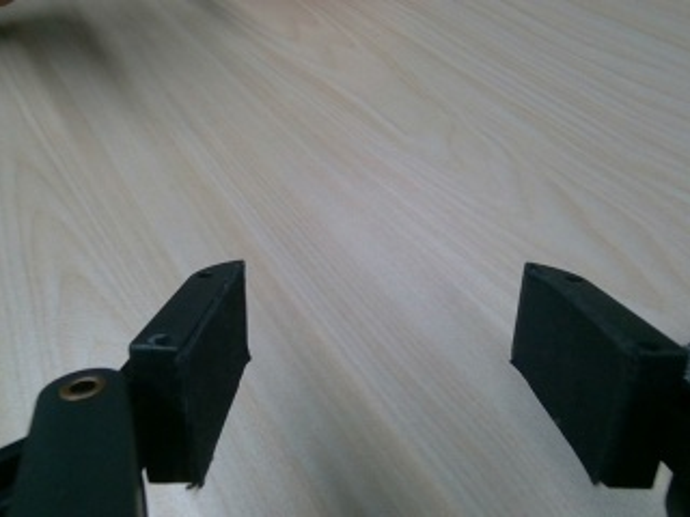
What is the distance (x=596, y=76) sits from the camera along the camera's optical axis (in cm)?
25.2

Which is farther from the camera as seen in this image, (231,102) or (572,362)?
(231,102)

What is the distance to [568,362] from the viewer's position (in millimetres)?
84

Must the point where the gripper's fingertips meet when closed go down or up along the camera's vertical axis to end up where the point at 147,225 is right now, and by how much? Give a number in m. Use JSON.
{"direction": "up", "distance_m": 0.021}

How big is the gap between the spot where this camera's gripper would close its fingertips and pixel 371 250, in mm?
71

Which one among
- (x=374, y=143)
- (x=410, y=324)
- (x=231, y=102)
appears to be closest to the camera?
(x=410, y=324)

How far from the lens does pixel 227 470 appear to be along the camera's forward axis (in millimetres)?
135

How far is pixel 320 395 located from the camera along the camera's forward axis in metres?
0.148

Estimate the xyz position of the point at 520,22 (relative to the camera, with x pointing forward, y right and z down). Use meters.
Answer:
(0.290, 0.108, -0.146)

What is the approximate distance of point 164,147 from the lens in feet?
0.738

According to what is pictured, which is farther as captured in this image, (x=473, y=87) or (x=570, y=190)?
(x=473, y=87)

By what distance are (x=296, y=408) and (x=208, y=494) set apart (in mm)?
34

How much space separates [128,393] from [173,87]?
23.2 cm

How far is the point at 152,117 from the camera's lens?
0.241 metres

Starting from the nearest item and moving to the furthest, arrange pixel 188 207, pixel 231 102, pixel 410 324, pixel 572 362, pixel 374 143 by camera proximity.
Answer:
1. pixel 572 362
2. pixel 410 324
3. pixel 188 207
4. pixel 374 143
5. pixel 231 102

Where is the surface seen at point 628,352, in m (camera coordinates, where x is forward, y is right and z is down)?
(0.069, 0.042, 0.014)

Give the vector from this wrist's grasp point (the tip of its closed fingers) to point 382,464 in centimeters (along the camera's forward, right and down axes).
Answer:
(2.3, 0.4, 5.3)

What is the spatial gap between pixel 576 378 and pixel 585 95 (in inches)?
8.17

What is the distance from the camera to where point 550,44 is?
27.3 centimetres

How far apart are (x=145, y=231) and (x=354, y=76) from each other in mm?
142

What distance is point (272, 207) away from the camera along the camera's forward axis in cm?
19.9

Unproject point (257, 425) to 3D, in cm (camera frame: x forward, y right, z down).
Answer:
(14.3, -2.7, 5.1)

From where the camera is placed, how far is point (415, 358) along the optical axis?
0.155 m

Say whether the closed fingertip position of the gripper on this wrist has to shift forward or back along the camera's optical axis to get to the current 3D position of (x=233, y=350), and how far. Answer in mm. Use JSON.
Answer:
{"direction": "back", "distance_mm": 23}

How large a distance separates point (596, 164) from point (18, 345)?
9.56 inches

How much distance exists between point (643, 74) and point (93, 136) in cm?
28.9

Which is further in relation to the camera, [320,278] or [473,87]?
[473,87]
